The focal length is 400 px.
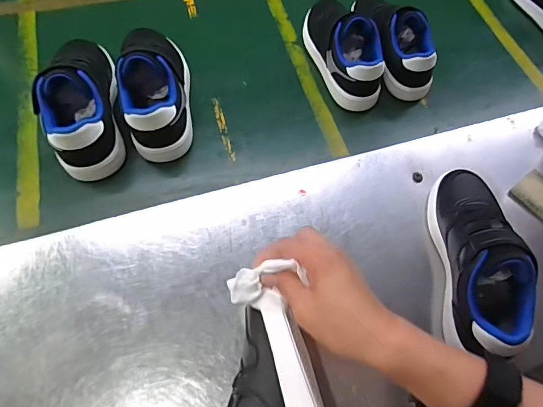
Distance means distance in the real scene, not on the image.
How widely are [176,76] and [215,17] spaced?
19.2 centimetres

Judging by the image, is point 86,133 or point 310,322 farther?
point 86,133

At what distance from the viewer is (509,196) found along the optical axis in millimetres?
437

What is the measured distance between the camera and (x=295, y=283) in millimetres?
319

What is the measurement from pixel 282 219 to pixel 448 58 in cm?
36.4

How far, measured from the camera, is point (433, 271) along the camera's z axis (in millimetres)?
415

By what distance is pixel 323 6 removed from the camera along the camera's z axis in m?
0.541

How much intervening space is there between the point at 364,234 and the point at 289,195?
0.093 m

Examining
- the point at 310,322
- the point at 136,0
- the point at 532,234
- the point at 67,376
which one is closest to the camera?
the point at 310,322

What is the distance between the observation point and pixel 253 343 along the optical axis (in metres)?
0.322

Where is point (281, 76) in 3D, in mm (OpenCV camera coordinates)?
(15, -179, 545)

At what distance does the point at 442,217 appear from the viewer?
39.8 cm

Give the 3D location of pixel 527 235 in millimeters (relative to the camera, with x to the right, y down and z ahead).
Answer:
(291, 37, 421)

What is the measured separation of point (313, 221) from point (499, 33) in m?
0.468

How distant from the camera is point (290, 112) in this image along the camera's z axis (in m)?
0.520

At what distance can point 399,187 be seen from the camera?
0.441 metres

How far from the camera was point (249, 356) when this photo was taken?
0.320 meters

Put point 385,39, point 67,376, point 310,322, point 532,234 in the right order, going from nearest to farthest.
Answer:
point 310,322, point 67,376, point 532,234, point 385,39

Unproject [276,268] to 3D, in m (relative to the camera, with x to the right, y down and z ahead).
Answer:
(0.006, 0.052, 0.331)

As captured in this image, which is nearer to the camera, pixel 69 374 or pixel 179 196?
pixel 69 374

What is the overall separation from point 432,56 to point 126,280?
0.436 meters

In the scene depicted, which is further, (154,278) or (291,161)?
(291,161)

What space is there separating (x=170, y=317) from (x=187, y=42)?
372 millimetres
